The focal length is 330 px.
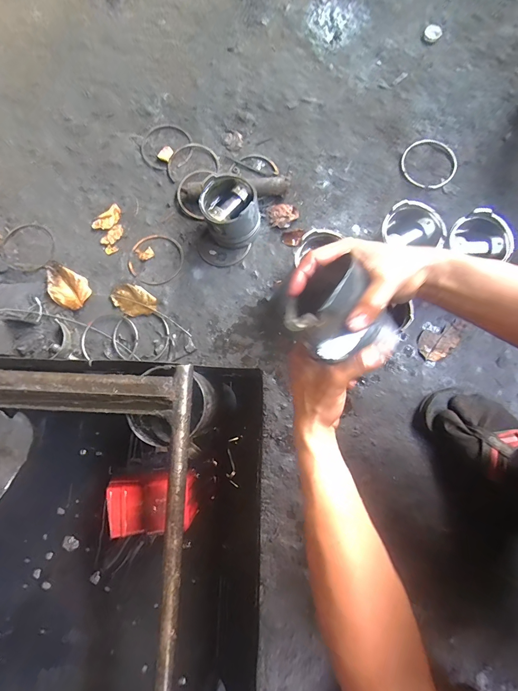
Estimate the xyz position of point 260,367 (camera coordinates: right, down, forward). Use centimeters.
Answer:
(0.3, 3.8, 55.3)

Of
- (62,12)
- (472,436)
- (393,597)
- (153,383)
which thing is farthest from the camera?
(62,12)

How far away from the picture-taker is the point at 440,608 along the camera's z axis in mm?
488

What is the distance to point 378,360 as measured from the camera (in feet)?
1.037

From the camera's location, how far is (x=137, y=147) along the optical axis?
64.7cm

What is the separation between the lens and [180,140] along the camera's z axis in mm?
650

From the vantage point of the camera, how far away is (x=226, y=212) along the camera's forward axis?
53.9 centimetres

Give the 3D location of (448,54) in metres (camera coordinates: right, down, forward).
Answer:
(0.367, -0.565, 0.635)

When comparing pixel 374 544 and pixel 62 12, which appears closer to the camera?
pixel 374 544

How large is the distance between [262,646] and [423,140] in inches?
35.31

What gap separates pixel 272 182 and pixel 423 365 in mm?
414

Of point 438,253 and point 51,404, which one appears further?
point 51,404

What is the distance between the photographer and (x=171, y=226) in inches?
24.29

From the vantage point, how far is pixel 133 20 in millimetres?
680

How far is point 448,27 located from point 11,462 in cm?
112.8

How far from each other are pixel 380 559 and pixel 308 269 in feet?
0.945

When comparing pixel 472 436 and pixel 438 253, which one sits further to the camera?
pixel 472 436

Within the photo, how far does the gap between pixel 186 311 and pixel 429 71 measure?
0.664 m

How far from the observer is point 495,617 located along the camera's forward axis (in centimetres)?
48.7

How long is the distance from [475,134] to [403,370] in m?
0.462

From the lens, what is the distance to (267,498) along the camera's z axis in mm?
519

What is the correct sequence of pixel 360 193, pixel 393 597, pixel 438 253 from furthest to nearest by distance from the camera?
1. pixel 360 193
2. pixel 438 253
3. pixel 393 597

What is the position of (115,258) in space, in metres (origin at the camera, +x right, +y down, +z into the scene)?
(-0.265, -0.161, 0.604)
